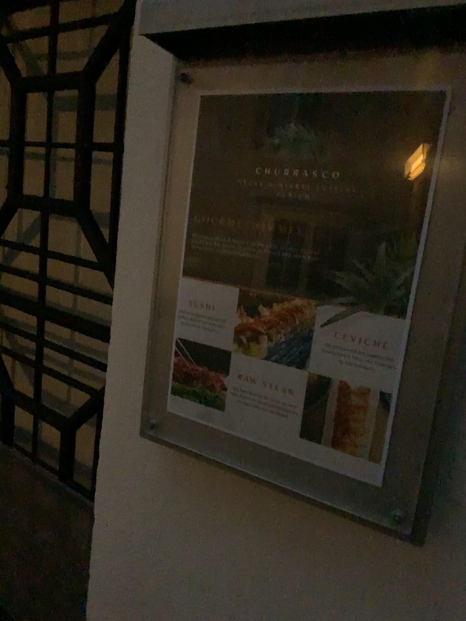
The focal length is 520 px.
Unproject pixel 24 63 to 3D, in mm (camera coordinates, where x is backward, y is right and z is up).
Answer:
(-1611, -650, 753)

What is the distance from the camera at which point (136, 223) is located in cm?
76

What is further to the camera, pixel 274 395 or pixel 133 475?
pixel 133 475

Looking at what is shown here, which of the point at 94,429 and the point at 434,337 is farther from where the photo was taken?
the point at 94,429

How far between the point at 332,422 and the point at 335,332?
10cm

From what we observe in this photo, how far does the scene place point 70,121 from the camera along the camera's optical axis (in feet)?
5.16

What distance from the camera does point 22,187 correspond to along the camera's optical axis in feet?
5.26

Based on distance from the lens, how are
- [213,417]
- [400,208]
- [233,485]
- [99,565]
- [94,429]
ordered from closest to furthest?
[400,208]
[213,417]
[233,485]
[99,565]
[94,429]

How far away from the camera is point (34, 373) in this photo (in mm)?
1661

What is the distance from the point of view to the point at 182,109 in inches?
26.3

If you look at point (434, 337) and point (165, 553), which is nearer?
point (434, 337)

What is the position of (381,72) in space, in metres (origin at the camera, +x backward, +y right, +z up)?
(-0.54, 0.16, 0.24)

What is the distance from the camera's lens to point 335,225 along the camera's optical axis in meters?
0.57

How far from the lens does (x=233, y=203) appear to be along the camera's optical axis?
635 mm

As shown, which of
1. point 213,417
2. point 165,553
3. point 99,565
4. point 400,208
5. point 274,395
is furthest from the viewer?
point 99,565

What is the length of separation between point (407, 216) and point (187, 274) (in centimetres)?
29

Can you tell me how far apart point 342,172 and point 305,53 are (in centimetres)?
14

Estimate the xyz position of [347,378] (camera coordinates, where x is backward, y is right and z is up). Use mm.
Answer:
(-577, 129, -84)

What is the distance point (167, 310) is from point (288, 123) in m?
0.29

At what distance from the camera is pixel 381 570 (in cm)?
63

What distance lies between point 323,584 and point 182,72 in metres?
0.69

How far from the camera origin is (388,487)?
1.88 ft

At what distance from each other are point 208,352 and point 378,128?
1.09 ft
